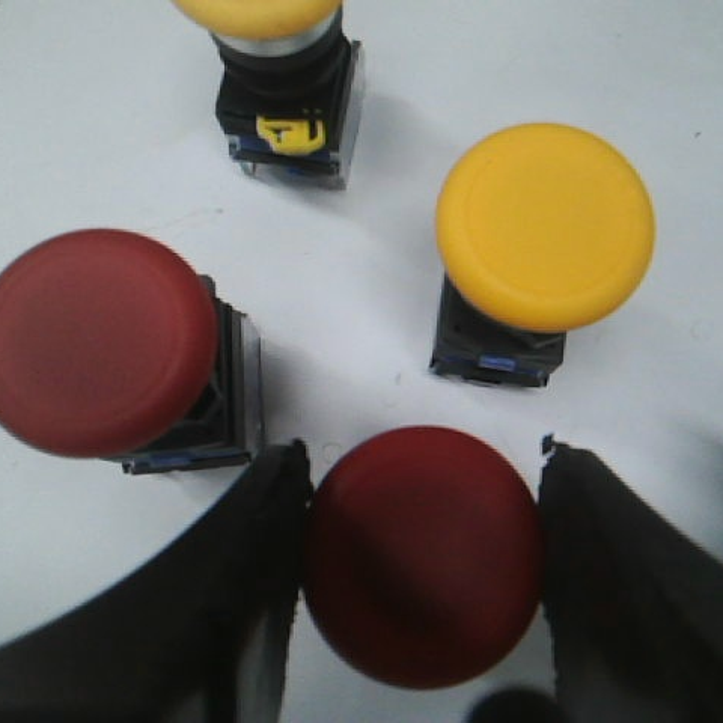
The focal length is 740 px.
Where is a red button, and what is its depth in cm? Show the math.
Position in the image: (422, 553)
Edge pixels: (422, 427), (422, 689)
Span in the image = 689 - 427 = 262 px
Physical span: about 3.9 cm
Depth = focal length * physical span / span in the image = 740 * 3.9 / 262 = 11.0 cm
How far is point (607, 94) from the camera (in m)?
0.22
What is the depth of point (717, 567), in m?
0.09
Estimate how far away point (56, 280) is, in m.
0.12
